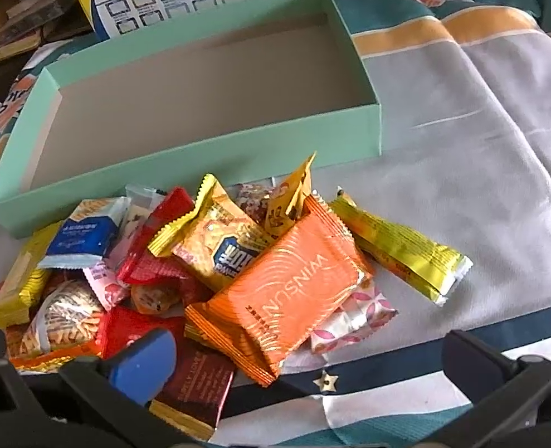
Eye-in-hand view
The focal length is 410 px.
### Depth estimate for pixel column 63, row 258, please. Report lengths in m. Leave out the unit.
0.275

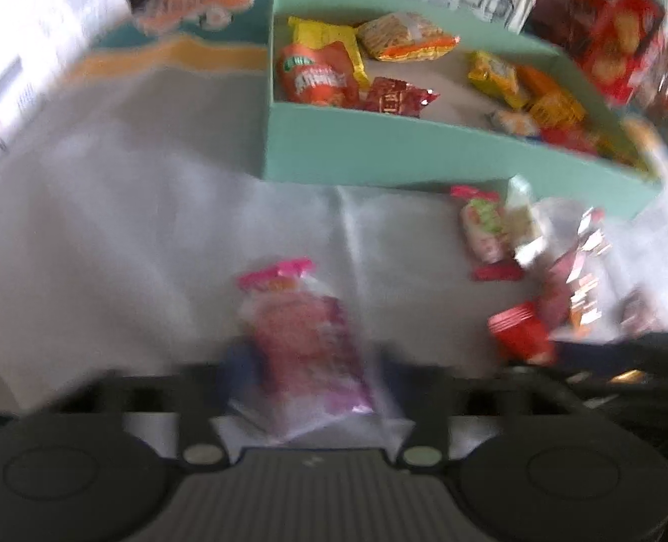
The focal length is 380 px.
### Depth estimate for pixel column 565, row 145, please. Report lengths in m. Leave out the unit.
0.282

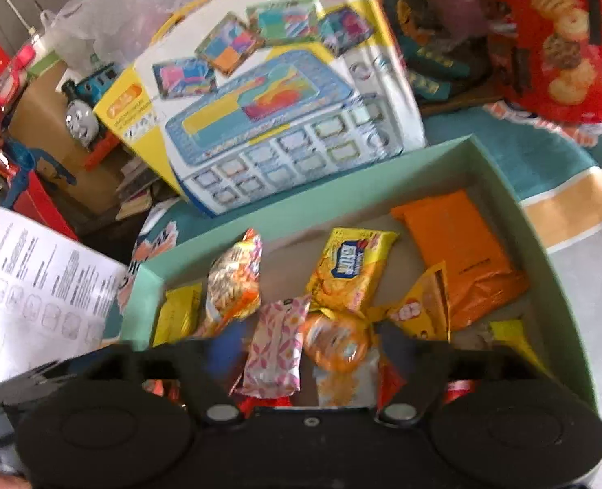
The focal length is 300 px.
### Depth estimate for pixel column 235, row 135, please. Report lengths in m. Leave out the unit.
0.303

